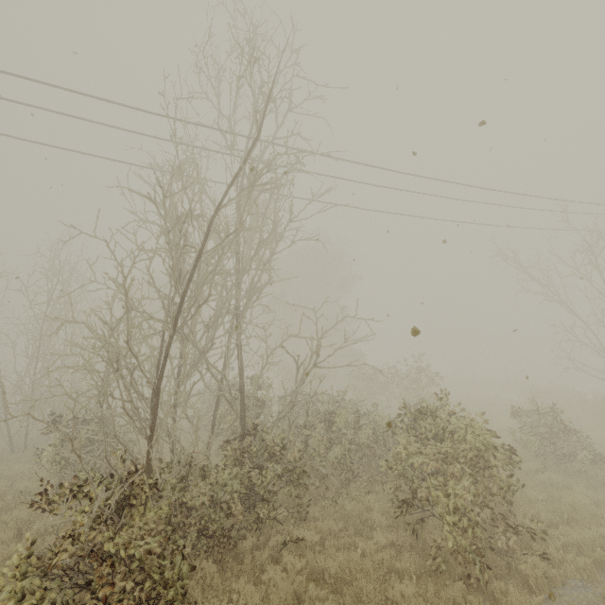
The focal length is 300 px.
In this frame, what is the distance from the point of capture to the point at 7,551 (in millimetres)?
6227

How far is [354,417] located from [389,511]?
103 inches

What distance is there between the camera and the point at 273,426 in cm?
805

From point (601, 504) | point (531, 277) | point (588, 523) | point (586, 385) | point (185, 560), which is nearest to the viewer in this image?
point (185, 560)

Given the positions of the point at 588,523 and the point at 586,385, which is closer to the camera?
the point at 588,523

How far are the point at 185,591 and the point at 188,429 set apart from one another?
48.6 feet

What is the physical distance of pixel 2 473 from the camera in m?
11.1

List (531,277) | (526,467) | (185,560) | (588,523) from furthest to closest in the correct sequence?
(531,277)
(526,467)
(588,523)
(185,560)

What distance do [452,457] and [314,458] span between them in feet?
13.9

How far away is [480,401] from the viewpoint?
84.1ft

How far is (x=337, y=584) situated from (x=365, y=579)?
0.96m

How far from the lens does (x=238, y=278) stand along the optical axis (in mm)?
8219

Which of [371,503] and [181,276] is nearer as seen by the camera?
[181,276]

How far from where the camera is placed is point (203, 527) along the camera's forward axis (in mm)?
6141

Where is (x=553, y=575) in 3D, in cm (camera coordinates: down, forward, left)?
(511, 566, -470)

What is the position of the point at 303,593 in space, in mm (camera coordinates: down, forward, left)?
(5203, 5414, -25)

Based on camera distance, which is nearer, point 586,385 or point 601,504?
point 601,504

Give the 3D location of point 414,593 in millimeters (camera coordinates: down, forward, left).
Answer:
(4835, 5031, -1863)

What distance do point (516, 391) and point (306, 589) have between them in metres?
31.0

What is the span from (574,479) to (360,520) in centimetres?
701

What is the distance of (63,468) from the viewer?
894cm
